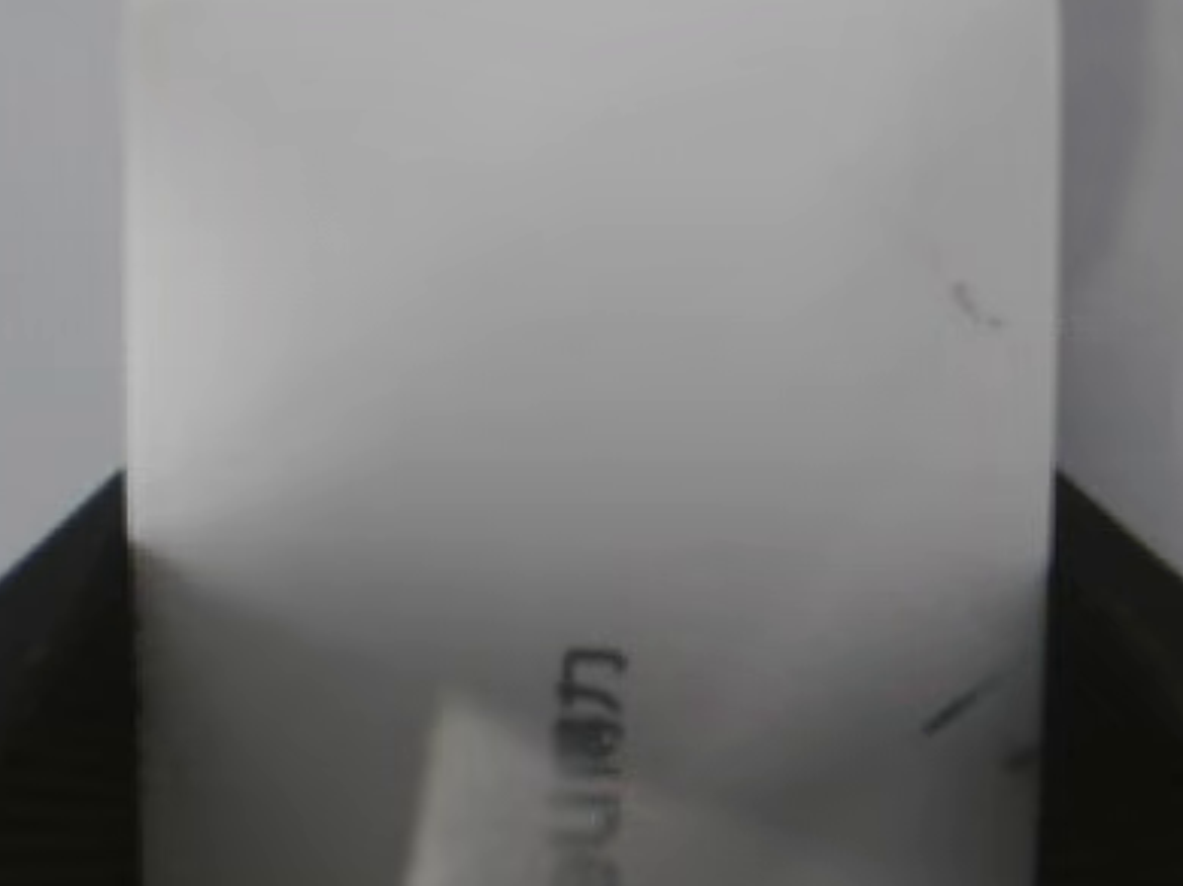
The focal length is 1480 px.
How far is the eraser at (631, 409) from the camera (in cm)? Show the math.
Physical size ~ 6.1 cm
Edge pixels: (128, 409), (1057, 409)
Size in the image = 1057 - 128 = 929 px
Depth = focal length * physical size / size in the image = 1480 * 6.1 / 929 = 9.7 cm
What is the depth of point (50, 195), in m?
0.134
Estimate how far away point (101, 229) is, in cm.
13.4
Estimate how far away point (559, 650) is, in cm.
9.9
